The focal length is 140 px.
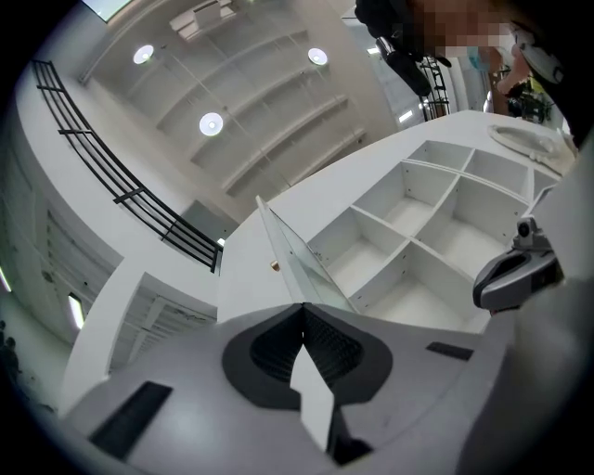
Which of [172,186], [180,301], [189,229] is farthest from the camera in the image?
[172,186]

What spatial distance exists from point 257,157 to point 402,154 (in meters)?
3.961

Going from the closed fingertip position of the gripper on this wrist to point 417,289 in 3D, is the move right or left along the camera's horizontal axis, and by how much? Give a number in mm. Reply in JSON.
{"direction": "right", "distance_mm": 473}

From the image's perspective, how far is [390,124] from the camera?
3692mm

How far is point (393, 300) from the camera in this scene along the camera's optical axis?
486 mm

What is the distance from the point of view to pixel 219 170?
3.648 m

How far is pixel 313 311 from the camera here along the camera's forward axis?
93 mm

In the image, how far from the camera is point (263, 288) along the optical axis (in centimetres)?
100.5

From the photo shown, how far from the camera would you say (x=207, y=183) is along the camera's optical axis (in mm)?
3343

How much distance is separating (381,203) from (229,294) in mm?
1467

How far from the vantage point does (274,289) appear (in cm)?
92.5

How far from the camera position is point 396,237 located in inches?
16.88

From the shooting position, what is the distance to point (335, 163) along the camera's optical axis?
163.4cm

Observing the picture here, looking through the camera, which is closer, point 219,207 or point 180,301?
point 180,301

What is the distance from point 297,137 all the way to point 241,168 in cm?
202.4

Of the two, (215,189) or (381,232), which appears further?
(215,189)

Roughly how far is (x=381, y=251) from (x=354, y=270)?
169mm

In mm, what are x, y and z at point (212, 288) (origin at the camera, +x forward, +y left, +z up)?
(1383, 986, -610)

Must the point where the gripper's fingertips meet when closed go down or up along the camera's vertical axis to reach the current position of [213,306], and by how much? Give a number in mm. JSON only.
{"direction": "down", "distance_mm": 707}

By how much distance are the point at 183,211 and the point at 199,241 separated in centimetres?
107.2

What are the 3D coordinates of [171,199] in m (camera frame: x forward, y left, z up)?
(2.211, 2.596, 0.724)

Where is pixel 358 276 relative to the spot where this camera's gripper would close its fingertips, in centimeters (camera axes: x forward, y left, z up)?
(53.0, -28.5, -15.0)

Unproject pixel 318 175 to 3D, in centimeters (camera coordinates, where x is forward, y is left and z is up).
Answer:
(165.6, -24.7, 74.6)

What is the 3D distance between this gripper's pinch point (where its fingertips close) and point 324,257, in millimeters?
630

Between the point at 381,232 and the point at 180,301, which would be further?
the point at 180,301

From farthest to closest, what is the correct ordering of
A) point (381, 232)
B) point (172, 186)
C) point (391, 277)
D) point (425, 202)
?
point (172, 186) → point (425, 202) → point (381, 232) → point (391, 277)

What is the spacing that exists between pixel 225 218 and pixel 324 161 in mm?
3776
